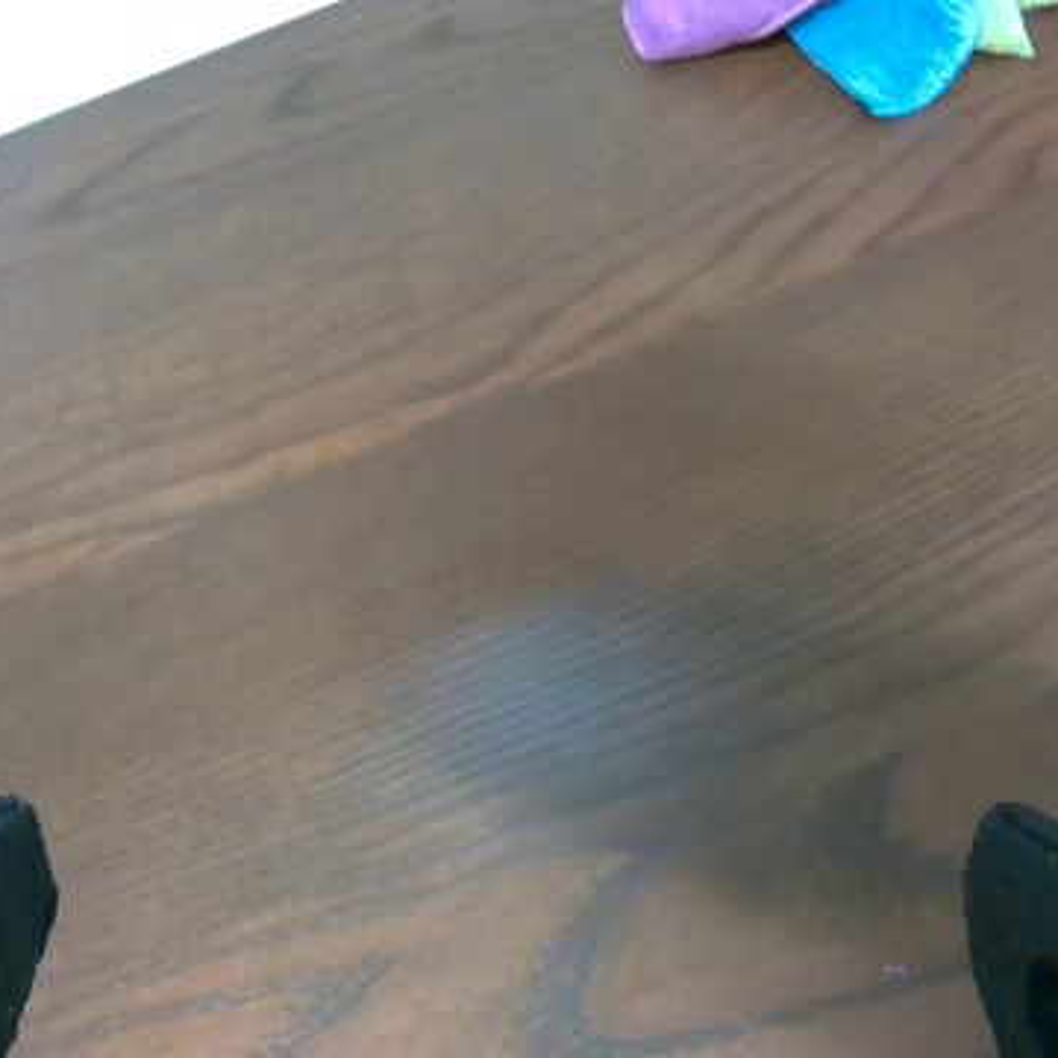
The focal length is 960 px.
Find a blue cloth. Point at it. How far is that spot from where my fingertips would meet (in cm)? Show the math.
Where the fingertips would meet: pixel (491, 874), depth ≈ 9.5 cm
Blue cloth: pixel (891, 45), depth ≈ 42.4 cm
Ahead = object depth - fingertip depth = 42.4 - 9.5 = 32.9 cm
Right of the fingertips ≈ 17.9 cm
Down from the fingertips ≈ -25.0 cm
Total distance = √(ahead² + right² + down²) = √(32.9² + 17.9² + (-25.0)²) = 45.0 cm
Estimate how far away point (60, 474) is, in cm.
40.4
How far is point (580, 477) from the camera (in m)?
0.349
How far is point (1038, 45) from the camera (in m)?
0.430
